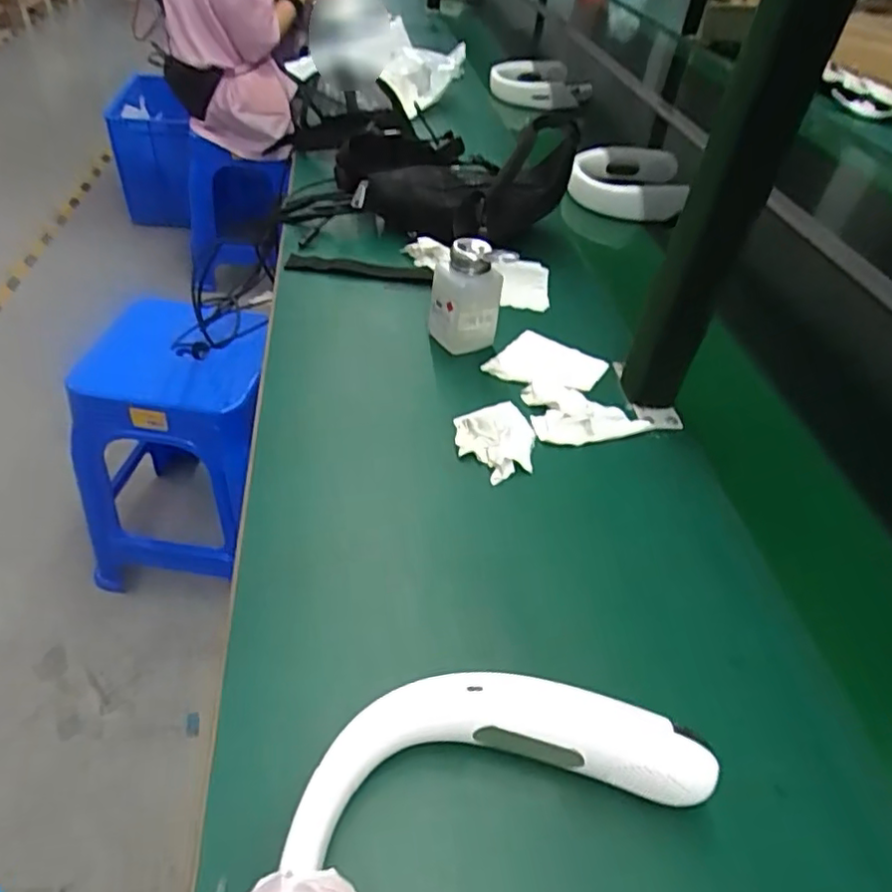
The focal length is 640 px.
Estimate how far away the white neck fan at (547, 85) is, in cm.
143.1
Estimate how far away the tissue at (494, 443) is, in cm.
53.9
